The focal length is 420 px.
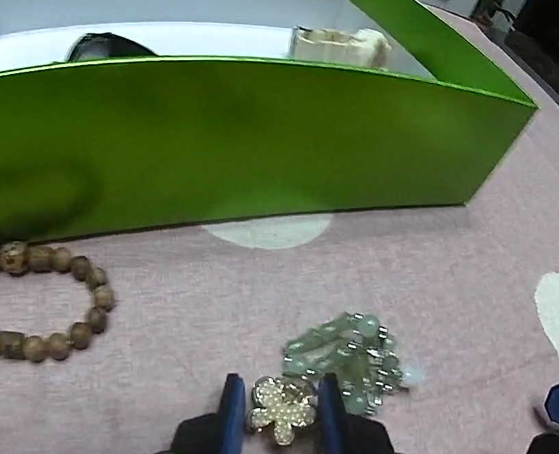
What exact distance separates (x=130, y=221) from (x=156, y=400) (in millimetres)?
66

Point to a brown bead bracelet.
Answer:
[16,300]

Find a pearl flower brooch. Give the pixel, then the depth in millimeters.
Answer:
(281, 411), 117 millimeters

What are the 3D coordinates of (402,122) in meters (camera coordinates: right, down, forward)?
(0.047, -0.041, 0.154)

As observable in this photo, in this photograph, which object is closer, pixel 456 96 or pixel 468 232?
pixel 456 96

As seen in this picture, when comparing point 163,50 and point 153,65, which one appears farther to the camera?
point 163,50

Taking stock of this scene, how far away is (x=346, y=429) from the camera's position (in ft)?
0.29

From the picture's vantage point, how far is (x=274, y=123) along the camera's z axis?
13.6cm

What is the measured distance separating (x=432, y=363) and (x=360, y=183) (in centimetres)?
8.0

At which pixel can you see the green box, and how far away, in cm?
[170, 146], 12.9 cm

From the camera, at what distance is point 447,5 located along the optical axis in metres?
1.90

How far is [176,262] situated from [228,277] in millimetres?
20

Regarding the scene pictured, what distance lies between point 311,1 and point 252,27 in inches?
2.08

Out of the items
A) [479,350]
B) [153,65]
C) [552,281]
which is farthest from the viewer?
[552,281]

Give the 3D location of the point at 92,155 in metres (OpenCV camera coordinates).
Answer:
(-0.057, -0.023, 0.120)

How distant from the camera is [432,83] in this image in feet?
0.46

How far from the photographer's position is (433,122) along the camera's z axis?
159 mm

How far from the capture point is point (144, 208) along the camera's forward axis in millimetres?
147

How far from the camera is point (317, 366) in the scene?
131 millimetres

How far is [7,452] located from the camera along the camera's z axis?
0.09 m
